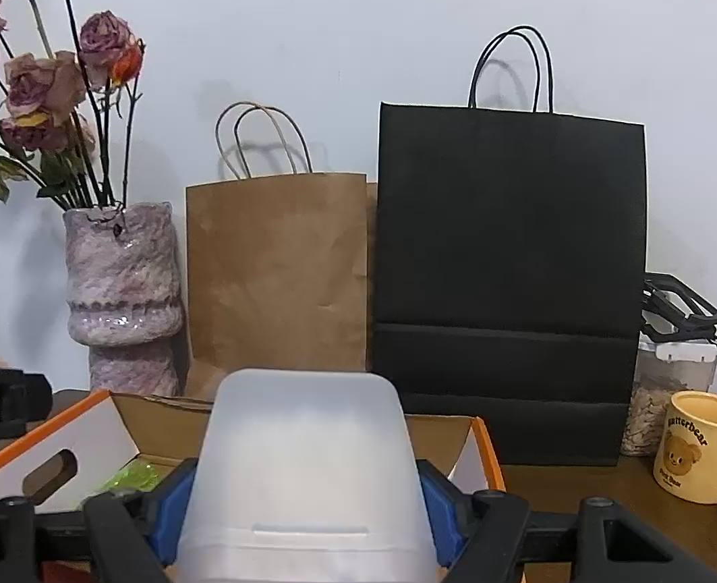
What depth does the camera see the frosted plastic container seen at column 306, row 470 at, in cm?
9.7

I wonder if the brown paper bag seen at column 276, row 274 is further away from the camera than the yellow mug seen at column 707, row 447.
yes

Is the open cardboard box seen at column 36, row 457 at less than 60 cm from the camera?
yes

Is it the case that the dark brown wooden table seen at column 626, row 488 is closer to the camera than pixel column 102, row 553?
no

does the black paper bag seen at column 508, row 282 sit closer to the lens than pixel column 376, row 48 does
yes

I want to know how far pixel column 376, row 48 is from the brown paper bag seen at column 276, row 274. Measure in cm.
27.9

